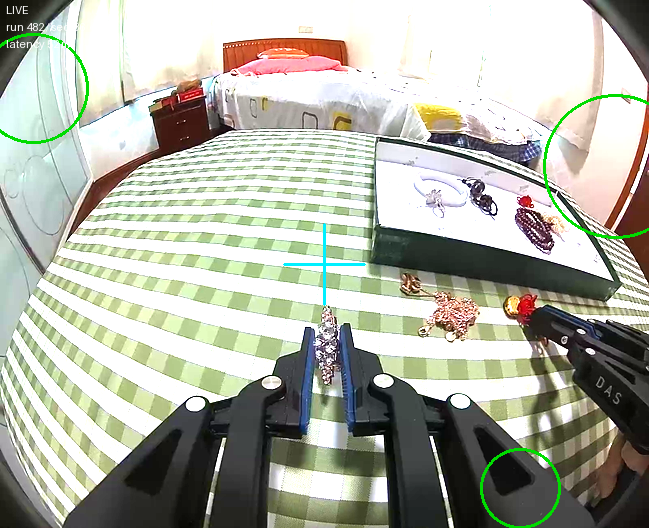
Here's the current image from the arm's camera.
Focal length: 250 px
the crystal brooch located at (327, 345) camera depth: 12.1 cm.
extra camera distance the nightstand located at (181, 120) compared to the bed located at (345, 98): 82.2 cm.
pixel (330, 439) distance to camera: 10.5 cm.
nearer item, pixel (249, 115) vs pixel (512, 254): Pixel (512, 254).
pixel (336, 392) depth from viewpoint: 12.2 cm.
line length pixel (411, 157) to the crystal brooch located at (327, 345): 29.2 cm.
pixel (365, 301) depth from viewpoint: 16.3 cm.
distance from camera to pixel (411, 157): 30.5 cm.
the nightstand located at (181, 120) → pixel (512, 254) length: 212.3 cm.
